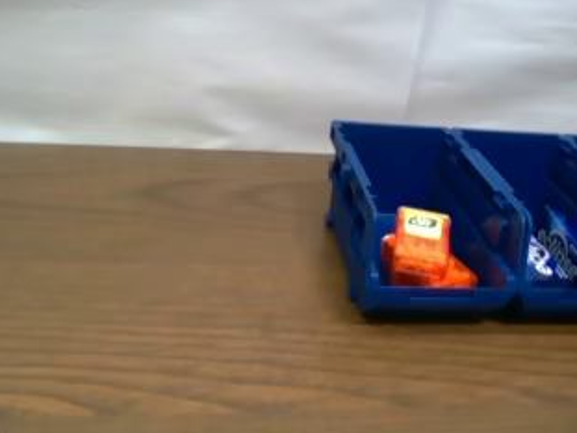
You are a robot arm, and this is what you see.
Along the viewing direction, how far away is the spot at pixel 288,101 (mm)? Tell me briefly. The distance between the lens and the spot at pixel 288,101 is 595 millimetres.
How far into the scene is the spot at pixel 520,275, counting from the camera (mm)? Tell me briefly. The camera is separated from the spot at pixel 520,275 by 375 millimetres.
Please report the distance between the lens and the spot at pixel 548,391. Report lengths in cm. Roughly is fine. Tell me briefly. From the lens, the spot at pixel 548,391 is about 35 centimetres away.
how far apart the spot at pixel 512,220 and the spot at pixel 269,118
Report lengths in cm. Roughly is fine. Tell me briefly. The distance from the spot at pixel 512,220 to the spot at pixel 269,118 is 29 centimetres.
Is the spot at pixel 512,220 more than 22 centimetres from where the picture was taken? Yep
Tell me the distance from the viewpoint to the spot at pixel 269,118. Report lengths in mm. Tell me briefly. The spot at pixel 269,118 lies at roughly 600 millimetres from the camera.
